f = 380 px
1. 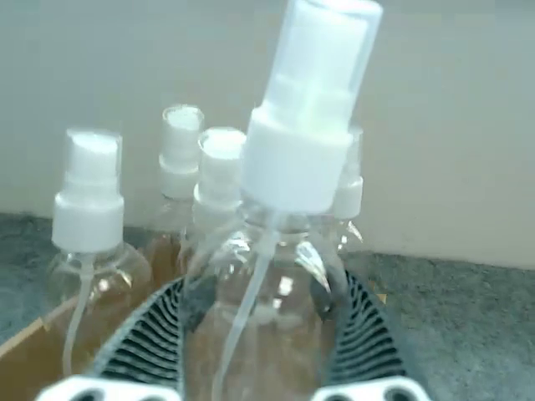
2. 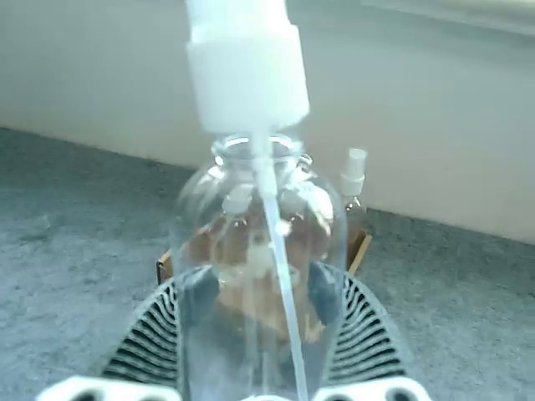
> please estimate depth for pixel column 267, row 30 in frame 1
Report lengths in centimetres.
It's about 26.9cm away.
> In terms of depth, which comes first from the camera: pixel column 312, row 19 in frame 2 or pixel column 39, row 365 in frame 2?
Pixel column 39, row 365 in frame 2, I think.
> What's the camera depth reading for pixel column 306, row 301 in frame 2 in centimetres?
11.9cm from the camera.
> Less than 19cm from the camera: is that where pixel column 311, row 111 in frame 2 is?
No
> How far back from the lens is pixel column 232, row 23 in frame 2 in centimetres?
The depth is 9.8cm.
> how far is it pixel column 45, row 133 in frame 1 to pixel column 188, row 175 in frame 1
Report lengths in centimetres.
They're about 22.8cm apart.
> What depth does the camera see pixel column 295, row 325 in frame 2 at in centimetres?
11.9cm from the camera.
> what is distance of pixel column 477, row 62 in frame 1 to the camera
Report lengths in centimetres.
About 26.1cm.
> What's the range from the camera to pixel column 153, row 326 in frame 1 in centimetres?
It's about 9.4cm away.
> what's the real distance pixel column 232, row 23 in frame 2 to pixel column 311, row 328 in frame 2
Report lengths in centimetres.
~9.2cm
